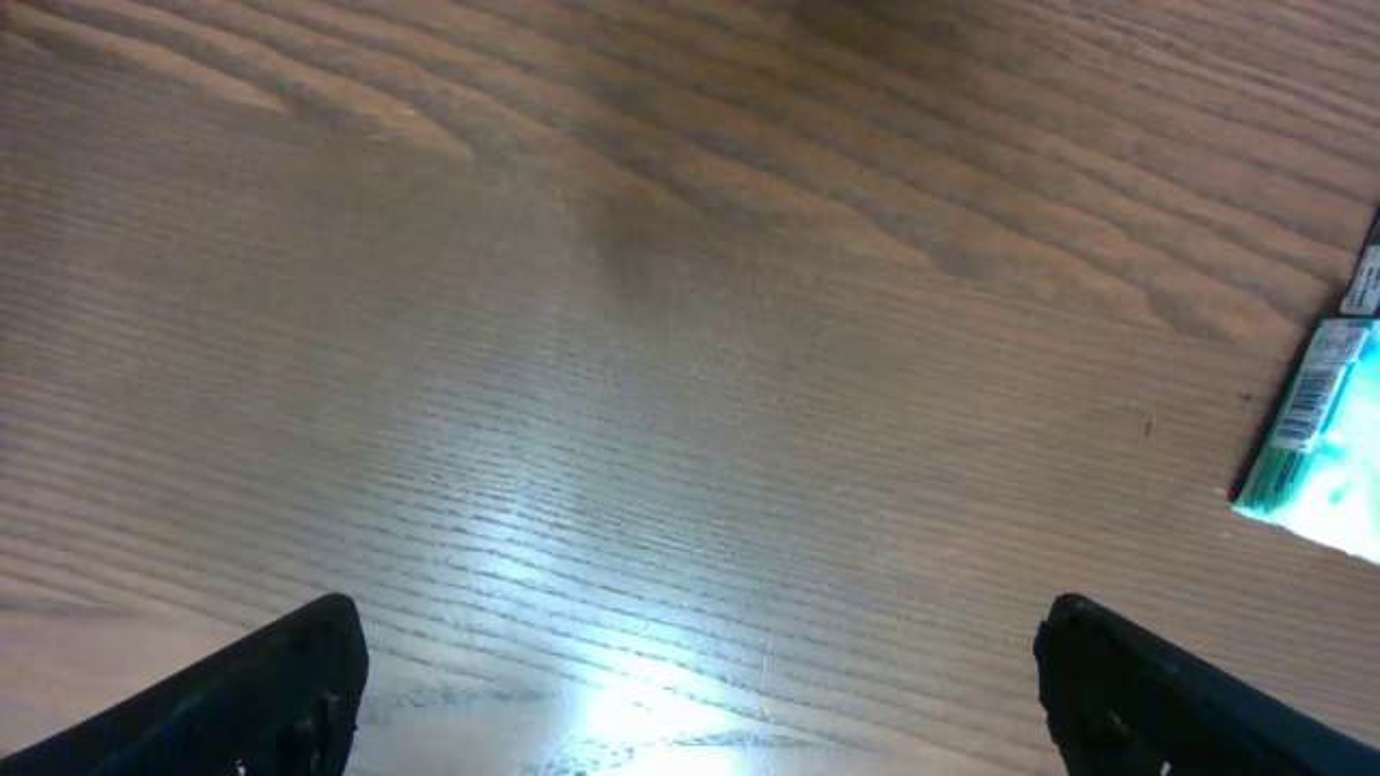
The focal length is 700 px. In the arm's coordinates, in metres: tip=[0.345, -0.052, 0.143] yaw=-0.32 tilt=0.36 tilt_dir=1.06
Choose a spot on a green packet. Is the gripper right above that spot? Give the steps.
Green packet: pixel (1309, 492)
Going straight down, the gripper lands at: (662, 439)
Error right in the image: about 0.217 m
Error up in the image: about -0.013 m
Image right, in the arm's axes = (cos(yaw), sin(yaw)) = (cos(-0.32), sin(-0.32)) = (0.949, -0.315)
Image up, in the arm's axes = (-sin(yaw), cos(yaw)) = (0.315, 0.949)
Move = error right * image right + error up * image up = 0.217 * (0.949, -0.315) + (-0.013) * (0.315, 0.949) = (0.202, -0.081) m
Target = tip + move = (0.345, -0.052) + (0.202, -0.081) = (0.547, -0.133) m
Distance to move = sqrt(0.202^2 + (-0.081)^2) = 0.218 m
Lined up (within 0.02 m)? 0.218 >= 0.02, so no
